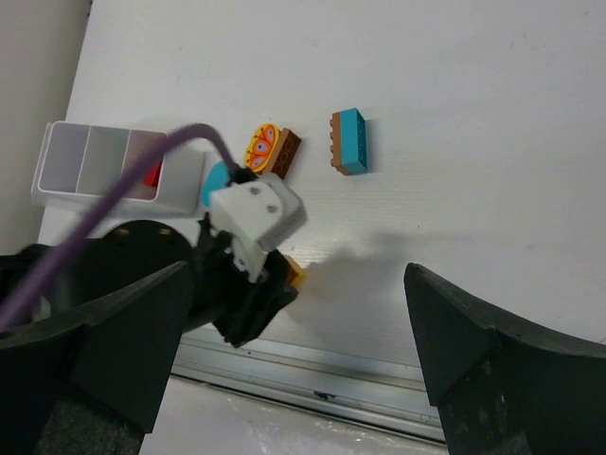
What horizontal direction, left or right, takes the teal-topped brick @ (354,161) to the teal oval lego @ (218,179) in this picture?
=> left
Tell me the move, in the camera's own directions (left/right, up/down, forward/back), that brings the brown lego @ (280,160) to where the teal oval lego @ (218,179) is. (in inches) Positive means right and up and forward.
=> [-3.2, -0.8, 1.0]
